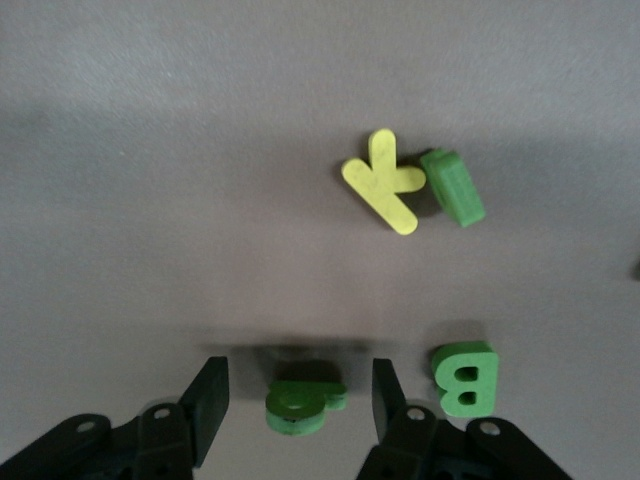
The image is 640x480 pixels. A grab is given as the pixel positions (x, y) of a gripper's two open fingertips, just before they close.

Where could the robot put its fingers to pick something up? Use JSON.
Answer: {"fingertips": [[403, 378], [515, 374]]}

